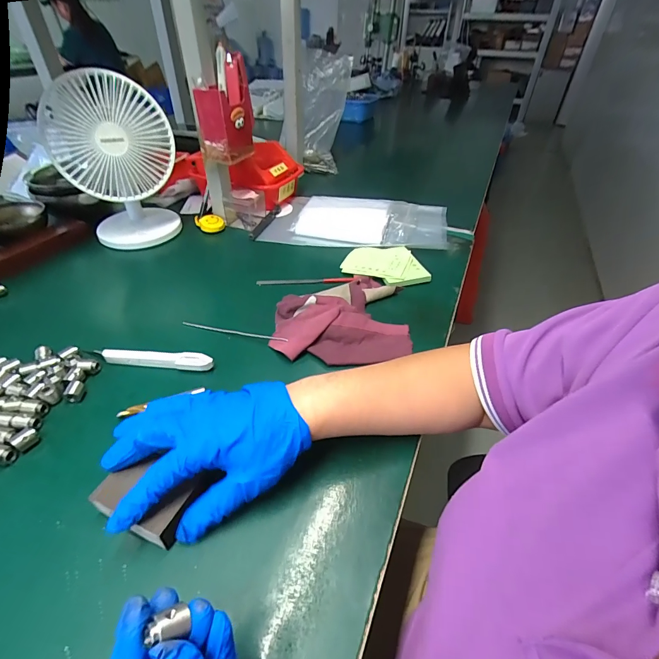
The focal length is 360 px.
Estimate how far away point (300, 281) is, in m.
0.527
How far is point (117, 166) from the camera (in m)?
0.513
